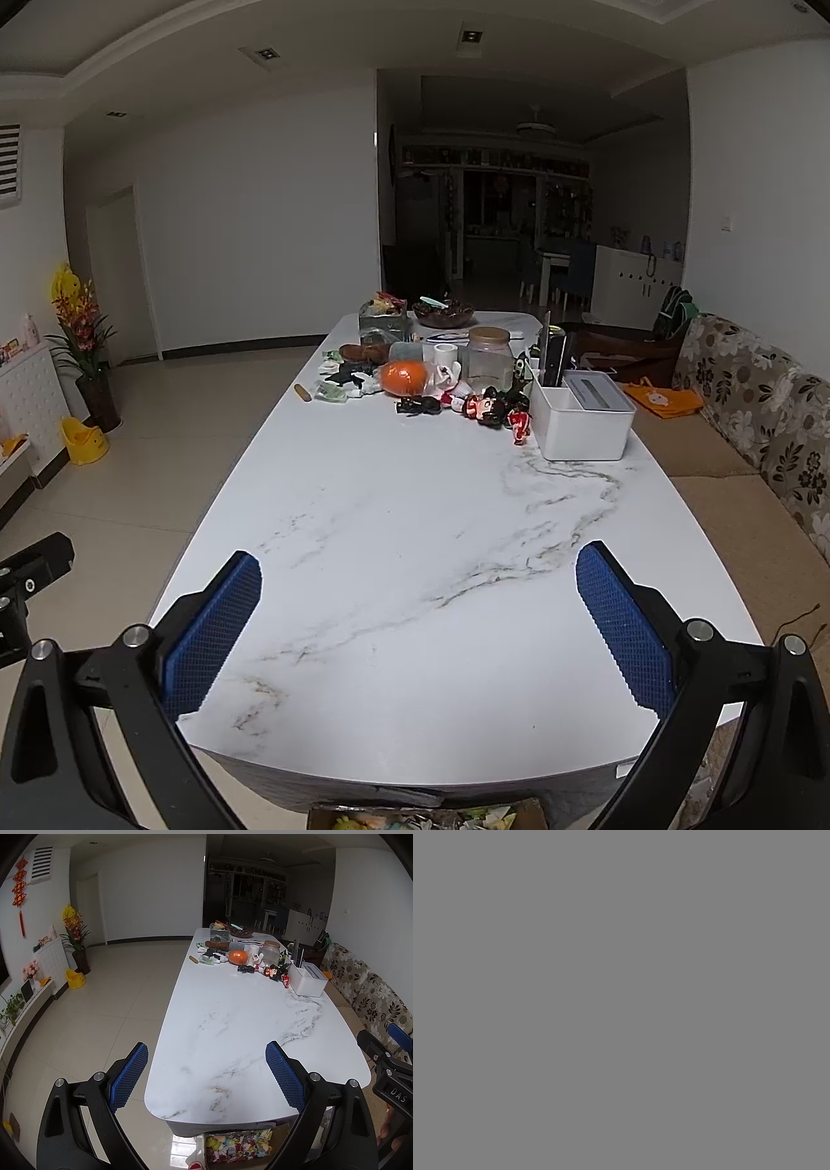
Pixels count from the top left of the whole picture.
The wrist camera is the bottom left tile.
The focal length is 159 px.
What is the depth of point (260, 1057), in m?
0.419
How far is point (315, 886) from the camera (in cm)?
279.7
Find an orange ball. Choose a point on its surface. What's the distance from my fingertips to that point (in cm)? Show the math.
Where the fingertips would meet: at (207, 1043), depth ≈ 13.1 cm
Orange ball: at (238, 956), depth ≈ 80.5 cm
Forward = object depth - fingertip depth = 80.5 - 13.1 = 67.4 cm
Right of the fingertips ≈ 16.2 cm
Down from the fingertips ≈ -27.0 cm
Distance = √(forward² + right² + down²) = √(67.4² + 16.2² + (-27.0)²) = 74.4 cm
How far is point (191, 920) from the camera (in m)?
3.003
